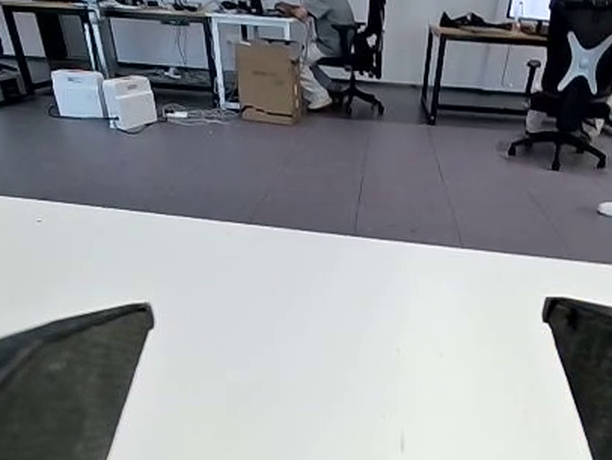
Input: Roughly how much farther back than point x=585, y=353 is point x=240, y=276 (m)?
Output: 0.254 meters
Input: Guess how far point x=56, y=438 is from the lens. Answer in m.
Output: 0.071 meters
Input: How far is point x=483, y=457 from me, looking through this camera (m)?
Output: 0.197 meters
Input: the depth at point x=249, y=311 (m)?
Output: 0.296 meters
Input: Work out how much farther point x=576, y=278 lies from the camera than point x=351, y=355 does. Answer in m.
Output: 0.064 meters
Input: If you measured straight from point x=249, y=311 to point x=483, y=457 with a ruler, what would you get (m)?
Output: 0.162 meters
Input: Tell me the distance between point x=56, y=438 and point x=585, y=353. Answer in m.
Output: 0.089 meters
